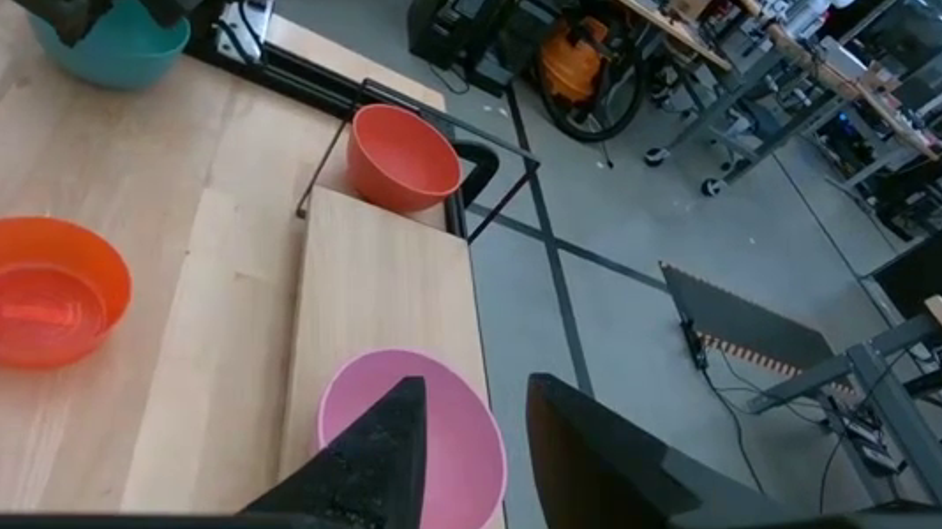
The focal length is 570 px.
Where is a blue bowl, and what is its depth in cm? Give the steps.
Pixel: (124, 57)
Opposite edges: (54, 59), (189, 31)
Span in the image = √((189 − 54)² + (59 − 31)²) = 138 px
Physical span ≈ 13.9 cm
Distance from the camera = focal length × physical span / span in the image = 570 × 13.9 / 138 = 57.4 cm
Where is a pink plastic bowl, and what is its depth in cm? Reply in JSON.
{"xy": [464, 469], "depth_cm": 43.5}
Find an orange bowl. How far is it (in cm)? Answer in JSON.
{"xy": [30, 272], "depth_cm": 44.5}
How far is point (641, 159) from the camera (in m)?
3.609
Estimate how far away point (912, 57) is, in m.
4.513
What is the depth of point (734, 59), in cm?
331.6
